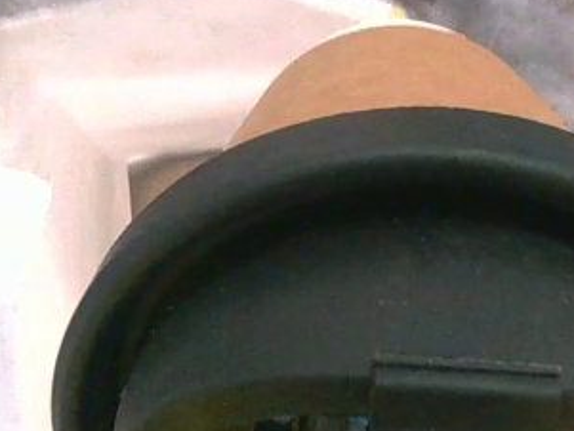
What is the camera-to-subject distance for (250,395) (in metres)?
0.069

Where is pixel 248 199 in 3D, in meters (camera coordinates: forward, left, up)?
(0.077, 0.004, 0.002)

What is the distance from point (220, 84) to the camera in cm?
27.1

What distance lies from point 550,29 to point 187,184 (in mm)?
475

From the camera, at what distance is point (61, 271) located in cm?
29.8

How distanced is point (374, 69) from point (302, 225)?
0.043 m

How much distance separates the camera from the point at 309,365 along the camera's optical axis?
0.220ft

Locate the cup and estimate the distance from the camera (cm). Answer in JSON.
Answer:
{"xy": [391, 81], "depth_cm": 10.9}

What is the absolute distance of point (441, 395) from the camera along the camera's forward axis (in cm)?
6.4

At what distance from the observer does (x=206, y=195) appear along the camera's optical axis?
78mm

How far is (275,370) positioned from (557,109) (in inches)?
18.59

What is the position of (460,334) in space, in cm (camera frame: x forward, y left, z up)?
(6.7, -1.6, -1.1)

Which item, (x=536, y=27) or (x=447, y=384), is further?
(x=536, y=27)

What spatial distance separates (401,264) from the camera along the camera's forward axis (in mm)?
73

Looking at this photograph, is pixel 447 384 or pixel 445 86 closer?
pixel 447 384

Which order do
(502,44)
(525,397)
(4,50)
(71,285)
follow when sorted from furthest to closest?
1. (502,44)
2. (71,285)
3. (4,50)
4. (525,397)

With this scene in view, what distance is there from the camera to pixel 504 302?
0.070m

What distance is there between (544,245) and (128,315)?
47mm

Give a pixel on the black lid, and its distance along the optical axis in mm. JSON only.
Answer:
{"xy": [410, 271], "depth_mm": 73}
